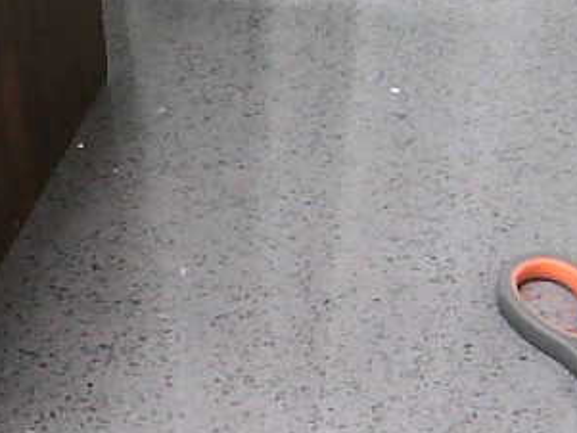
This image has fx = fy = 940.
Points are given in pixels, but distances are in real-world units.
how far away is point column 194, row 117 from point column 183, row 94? 2.0 cm
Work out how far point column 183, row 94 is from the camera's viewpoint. 46.8 cm
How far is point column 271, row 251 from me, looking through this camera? 38.4 cm
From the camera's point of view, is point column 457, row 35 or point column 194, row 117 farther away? point column 457, row 35
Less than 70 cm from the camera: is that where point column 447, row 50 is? yep
